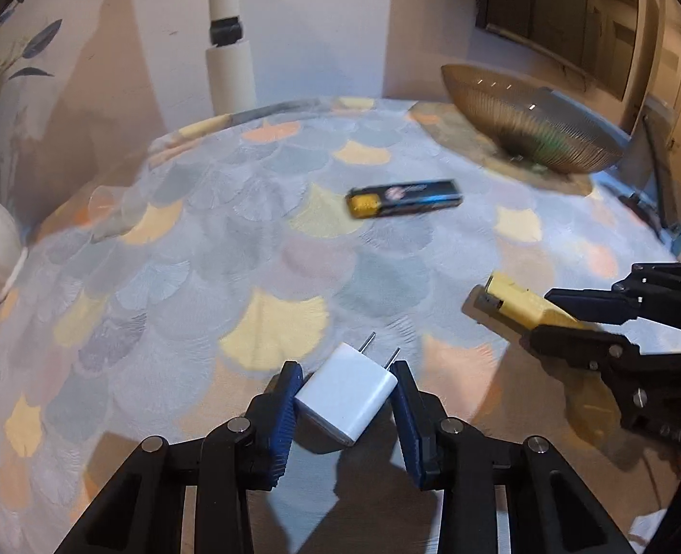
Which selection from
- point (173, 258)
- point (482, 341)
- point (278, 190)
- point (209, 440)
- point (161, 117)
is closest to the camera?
point (209, 440)

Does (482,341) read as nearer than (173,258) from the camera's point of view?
Yes

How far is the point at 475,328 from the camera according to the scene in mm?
141

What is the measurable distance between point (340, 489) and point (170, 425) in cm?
8.0

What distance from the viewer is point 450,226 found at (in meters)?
0.191

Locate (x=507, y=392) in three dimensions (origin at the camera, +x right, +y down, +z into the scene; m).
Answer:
(0.080, 0.054, 0.117)

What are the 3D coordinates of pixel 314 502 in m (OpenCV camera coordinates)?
(-0.010, 0.087, 0.089)

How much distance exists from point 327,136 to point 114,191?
215 mm

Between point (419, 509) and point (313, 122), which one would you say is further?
point (313, 122)

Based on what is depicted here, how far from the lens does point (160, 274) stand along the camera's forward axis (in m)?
0.161

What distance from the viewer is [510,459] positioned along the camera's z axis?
60mm

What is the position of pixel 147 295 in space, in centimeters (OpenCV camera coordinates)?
(-11.6, 1.0, 15.0)

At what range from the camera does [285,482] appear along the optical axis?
0.310 feet

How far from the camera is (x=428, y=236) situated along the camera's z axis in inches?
7.21

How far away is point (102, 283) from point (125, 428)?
10.7 centimetres

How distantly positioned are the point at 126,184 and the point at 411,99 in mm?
446

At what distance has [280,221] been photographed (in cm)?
18.7

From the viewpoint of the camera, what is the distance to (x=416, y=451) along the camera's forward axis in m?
0.067

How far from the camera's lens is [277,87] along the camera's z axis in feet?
1.082

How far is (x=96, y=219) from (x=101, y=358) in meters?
0.153

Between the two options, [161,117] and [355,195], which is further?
[161,117]

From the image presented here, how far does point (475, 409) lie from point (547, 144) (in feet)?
0.848

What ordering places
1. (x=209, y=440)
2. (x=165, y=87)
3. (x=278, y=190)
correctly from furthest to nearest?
1. (x=165, y=87)
2. (x=278, y=190)
3. (x=209, y=440)
